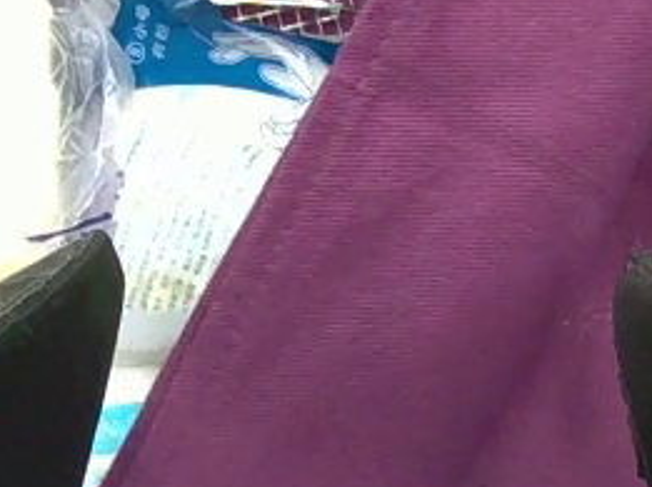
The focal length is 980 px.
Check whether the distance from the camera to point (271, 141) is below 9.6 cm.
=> no
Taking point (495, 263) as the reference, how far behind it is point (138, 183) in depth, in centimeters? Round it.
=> 6 cm
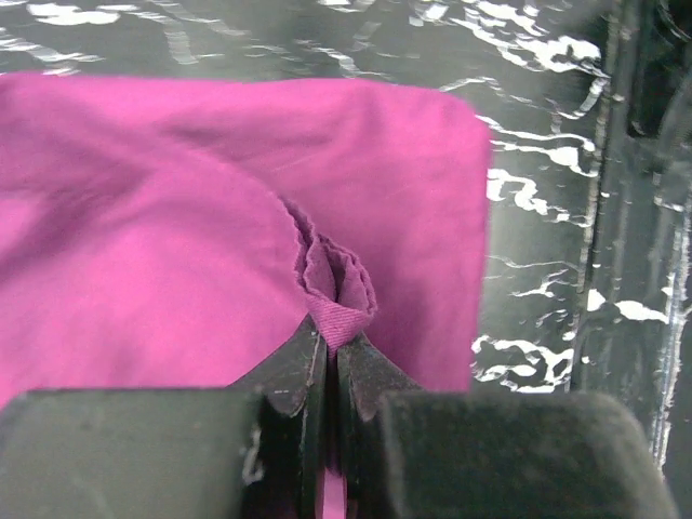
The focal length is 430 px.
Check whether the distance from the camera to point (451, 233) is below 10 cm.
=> no
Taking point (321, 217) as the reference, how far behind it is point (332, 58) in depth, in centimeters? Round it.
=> 6 cm
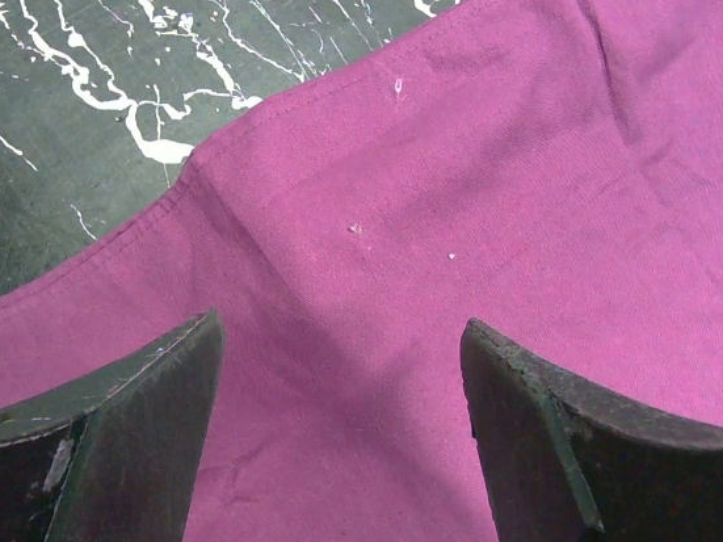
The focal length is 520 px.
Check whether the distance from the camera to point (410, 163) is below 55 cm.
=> yes
